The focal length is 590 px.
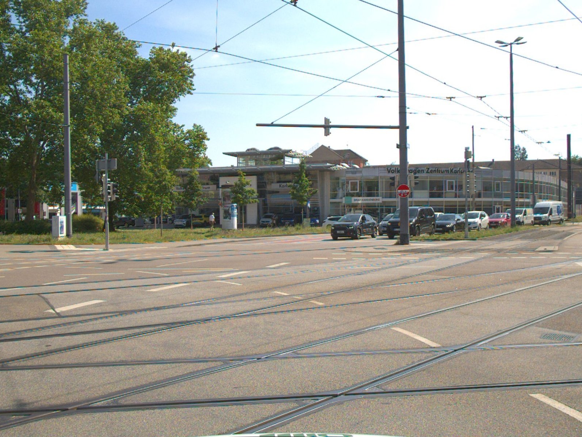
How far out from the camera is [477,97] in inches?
879

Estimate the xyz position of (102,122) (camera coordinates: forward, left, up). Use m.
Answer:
(44.16, 14.32, 6.91)

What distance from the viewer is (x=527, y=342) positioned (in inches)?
282

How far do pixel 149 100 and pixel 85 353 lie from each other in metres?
50.6

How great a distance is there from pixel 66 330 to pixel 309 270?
30.2 ft

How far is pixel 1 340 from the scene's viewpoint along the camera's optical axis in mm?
7543

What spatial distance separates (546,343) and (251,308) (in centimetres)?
453

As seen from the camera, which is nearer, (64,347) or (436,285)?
(64,347)

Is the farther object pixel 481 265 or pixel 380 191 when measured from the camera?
pixel 380 191

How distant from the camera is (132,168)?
4911 centimetres

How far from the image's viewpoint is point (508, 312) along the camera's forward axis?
30.2ft

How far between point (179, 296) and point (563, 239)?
84.3ft

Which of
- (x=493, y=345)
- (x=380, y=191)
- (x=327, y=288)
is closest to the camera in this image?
(x=493, y=345)

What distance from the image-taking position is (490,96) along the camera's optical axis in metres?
22.2

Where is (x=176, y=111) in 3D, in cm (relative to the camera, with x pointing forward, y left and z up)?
(6246, 1224, 1088)

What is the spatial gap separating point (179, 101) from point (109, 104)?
1341cm

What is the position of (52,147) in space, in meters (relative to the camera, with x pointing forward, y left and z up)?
(43.33, 17.81, 5.04)

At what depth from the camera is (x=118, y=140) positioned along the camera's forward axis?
172ft

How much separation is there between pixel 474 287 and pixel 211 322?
621 centimetres

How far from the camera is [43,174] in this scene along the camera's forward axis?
48430 millimetres

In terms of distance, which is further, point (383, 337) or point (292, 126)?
point (292, 126)

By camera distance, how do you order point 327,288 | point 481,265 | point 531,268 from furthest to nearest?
point 481,265, point 531,268, point 327,288

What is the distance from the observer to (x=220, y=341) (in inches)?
288
